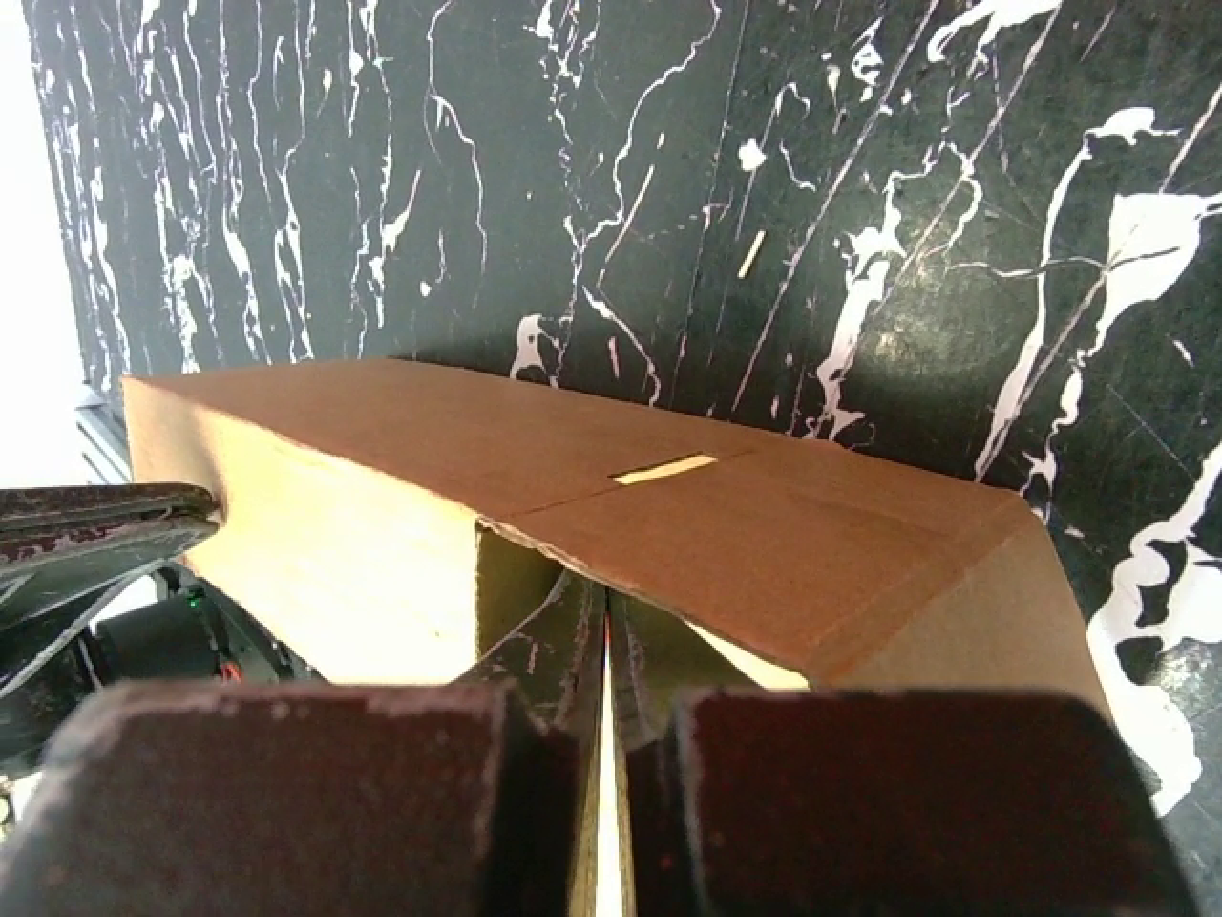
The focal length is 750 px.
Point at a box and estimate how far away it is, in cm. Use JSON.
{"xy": [409, 501], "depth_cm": 12.5}
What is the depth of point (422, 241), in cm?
25.7
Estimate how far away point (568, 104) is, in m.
0.199
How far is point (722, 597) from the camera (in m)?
0.092
